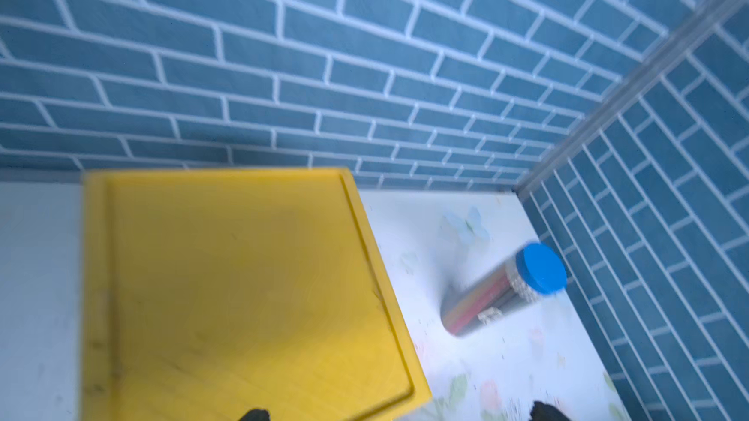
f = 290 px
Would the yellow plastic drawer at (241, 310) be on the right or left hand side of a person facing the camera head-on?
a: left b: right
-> b: right
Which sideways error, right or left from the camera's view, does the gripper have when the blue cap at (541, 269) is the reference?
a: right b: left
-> b: left
